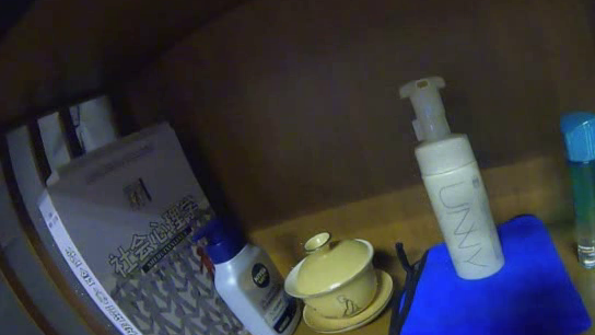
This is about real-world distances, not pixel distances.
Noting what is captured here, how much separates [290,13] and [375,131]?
169 mm

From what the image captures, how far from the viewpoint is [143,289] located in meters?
0.273

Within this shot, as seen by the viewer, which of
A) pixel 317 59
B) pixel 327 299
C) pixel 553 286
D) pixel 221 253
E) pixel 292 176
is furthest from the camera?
pixel 292 176

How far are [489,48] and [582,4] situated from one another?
107 millimetres

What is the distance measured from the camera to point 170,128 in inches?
14.64

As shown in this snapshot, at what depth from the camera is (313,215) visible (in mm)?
391

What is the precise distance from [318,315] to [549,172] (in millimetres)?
268

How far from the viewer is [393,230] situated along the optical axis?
36.0cm

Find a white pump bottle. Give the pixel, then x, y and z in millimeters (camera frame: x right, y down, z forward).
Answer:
(458, 203), at (118, 28, 243)

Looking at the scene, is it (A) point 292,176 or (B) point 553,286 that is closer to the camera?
(B) point 553,286

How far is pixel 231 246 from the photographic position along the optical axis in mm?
297

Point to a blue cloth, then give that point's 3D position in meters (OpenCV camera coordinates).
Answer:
[493, 307], at (0.133, 0.109, 0.201)

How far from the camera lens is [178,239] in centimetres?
33.1

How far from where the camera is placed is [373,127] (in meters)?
0.338

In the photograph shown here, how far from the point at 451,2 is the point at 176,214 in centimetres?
33.0

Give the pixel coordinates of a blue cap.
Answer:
(221, 240)

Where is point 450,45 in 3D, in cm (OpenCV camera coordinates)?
(12.0, -13.3, 28.8)

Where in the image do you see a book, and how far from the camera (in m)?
[148,257], 0.292 m

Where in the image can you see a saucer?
[357,320]

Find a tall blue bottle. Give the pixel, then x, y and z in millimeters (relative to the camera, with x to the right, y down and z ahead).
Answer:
(591,186), at (201, 4, 190)

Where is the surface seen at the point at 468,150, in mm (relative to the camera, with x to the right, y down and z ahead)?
(122, -18, 242)

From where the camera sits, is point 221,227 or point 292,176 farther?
point 292,176

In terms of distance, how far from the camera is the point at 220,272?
0.292 m
